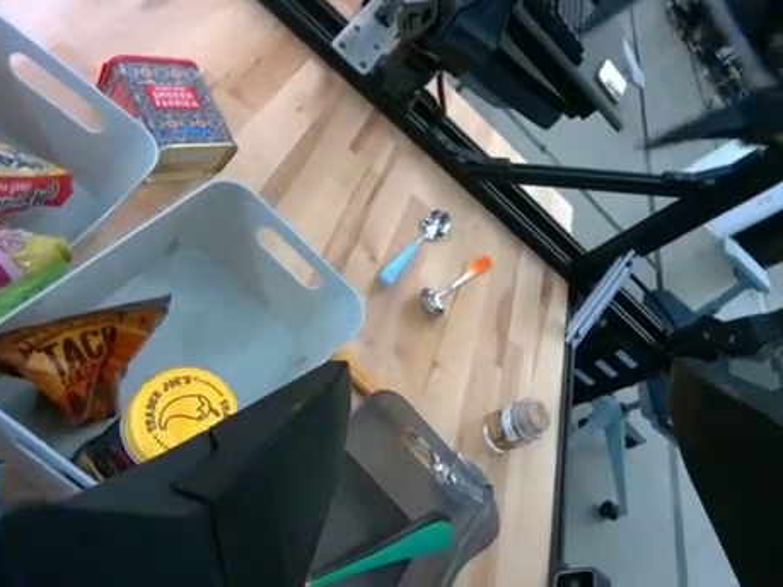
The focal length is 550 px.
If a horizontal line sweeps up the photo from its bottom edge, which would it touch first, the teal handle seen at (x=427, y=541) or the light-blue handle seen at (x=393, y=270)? The teal handle.
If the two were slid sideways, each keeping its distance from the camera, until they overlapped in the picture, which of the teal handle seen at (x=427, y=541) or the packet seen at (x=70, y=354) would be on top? The packet.
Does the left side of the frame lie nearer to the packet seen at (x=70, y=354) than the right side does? Yes.
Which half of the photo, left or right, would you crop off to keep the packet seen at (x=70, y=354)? Right.
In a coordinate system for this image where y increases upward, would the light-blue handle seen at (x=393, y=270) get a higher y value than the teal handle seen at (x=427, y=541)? Yes.
